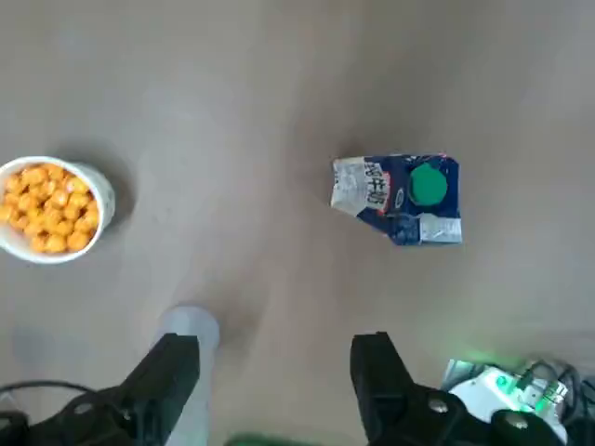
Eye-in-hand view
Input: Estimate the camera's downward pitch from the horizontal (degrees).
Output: 75
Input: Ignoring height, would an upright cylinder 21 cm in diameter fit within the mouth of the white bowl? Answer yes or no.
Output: No
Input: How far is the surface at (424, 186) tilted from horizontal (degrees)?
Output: 12
